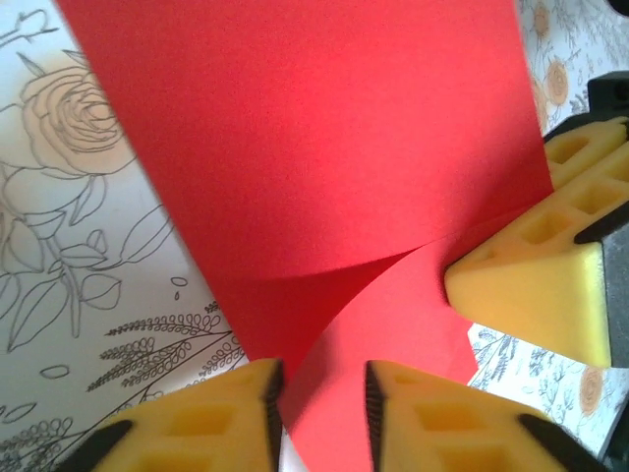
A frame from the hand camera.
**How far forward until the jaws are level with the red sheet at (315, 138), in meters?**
0.041 m

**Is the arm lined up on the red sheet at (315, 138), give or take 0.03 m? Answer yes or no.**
no

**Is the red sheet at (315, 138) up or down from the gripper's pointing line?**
up

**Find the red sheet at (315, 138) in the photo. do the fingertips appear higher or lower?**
lower

